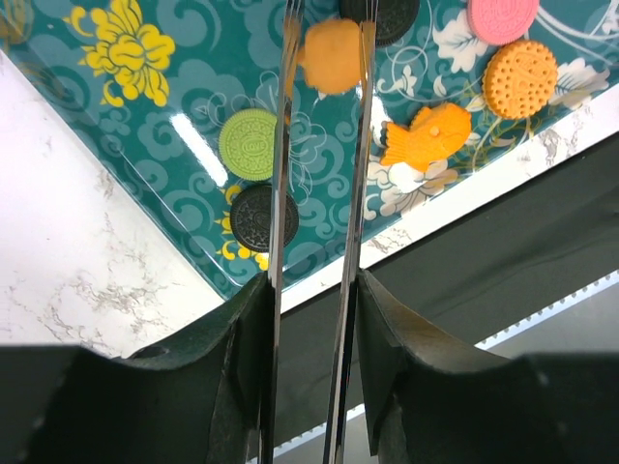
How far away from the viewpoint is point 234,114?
23.0 centimetres

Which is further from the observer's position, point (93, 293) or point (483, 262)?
point (483, 262)

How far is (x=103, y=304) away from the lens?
0.902ft

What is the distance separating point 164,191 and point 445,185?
7.42 inches

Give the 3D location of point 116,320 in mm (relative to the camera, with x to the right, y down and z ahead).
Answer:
(-148, 65, 281)

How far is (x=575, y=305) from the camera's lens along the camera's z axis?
1.089 ft

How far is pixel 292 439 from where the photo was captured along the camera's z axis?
1.120 ft

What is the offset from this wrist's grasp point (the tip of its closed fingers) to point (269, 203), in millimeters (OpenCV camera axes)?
(-28, -38, 97)

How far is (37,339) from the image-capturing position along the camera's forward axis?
27.8cm

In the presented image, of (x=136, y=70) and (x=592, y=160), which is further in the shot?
(x=592, y=160)

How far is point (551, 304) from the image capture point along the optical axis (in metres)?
0.326

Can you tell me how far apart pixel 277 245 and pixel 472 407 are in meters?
0.121

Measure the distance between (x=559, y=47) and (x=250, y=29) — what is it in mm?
201

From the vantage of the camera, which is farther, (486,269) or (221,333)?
(486,269)

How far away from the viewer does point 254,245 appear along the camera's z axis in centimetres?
25.6

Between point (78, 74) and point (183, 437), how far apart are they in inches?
9.15

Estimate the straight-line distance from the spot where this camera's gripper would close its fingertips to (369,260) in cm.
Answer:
14.8

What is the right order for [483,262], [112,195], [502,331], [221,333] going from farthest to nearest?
[502,331]
[483,262]
[112,195]
[221,333]

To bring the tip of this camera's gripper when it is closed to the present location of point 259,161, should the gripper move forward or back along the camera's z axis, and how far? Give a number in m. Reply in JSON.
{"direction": "forward", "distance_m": 0.091}

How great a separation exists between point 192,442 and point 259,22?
0.223 meters

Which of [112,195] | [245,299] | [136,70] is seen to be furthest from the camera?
[112,195]

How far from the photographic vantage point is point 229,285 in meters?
0.275

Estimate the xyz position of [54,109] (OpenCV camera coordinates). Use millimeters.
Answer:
(-146, -69, 210)

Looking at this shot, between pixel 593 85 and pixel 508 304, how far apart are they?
0.174 m

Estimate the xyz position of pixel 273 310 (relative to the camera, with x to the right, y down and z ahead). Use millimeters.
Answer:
(-15, 28, 139)

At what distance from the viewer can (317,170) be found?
256mm

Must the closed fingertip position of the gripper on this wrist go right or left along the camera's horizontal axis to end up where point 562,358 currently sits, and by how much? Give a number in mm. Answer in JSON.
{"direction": "right", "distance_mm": 24}
